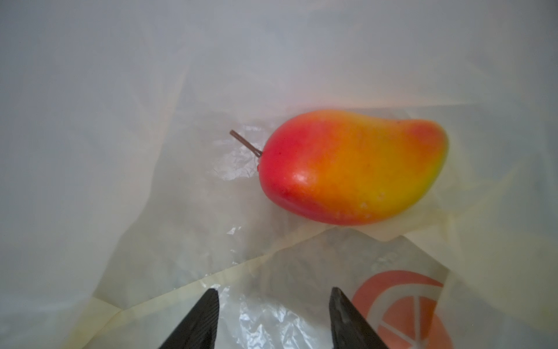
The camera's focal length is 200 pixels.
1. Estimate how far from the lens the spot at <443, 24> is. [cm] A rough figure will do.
13
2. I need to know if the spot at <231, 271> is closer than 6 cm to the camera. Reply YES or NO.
NO
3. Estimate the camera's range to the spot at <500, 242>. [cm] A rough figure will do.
10
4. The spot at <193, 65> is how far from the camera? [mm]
164
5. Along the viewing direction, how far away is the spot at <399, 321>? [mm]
107
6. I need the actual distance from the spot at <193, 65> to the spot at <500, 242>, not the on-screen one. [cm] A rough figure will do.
23
